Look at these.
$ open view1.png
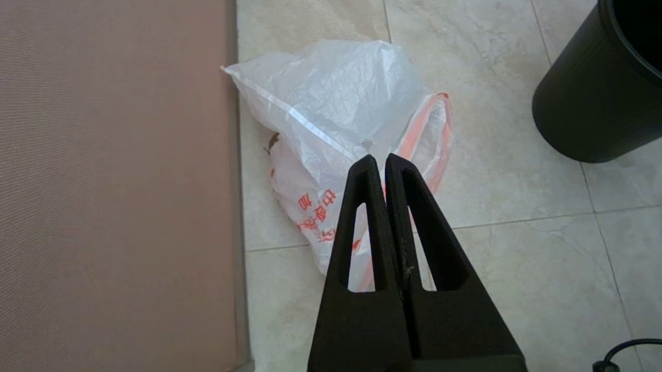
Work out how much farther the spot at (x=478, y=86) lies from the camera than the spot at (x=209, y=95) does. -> Something like 176 millimeters.
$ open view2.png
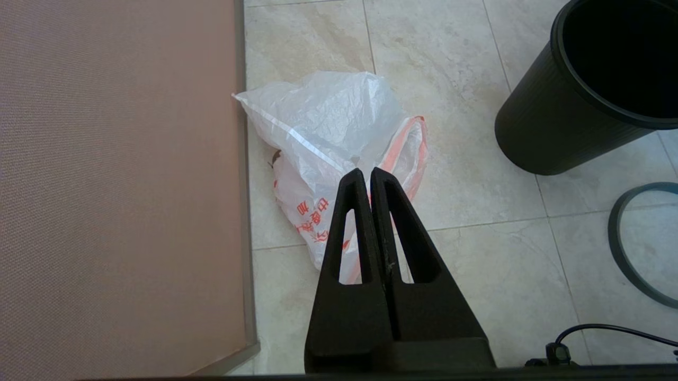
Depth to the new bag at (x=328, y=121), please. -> About 573 millimeters.
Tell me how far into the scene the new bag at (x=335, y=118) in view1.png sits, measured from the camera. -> Depth: 570 millimeters.
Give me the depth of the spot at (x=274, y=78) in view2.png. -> Depth: 801 millimeters.
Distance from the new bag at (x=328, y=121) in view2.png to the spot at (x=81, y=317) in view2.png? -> 416 millimeters or so.
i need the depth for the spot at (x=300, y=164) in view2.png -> About 539 millimeters from the camera.
